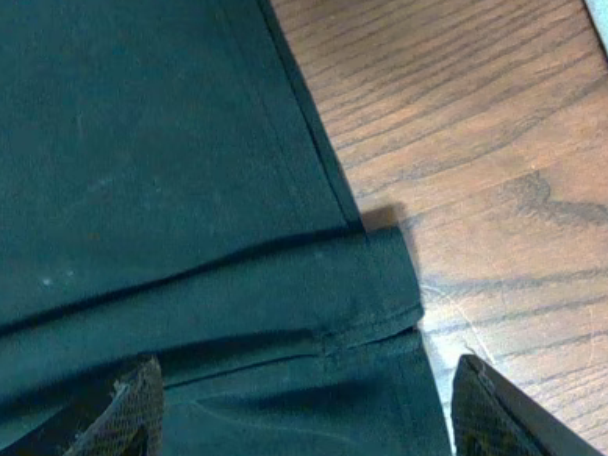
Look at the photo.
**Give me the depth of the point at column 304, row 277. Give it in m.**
0.231 m.

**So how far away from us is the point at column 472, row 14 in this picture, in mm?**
209 mm.

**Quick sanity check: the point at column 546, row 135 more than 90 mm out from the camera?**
Yes.

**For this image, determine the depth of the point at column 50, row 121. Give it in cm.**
22.4 cm.

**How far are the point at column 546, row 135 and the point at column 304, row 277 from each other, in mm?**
123 mm.

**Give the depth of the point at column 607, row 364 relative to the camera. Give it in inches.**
9.2 in.

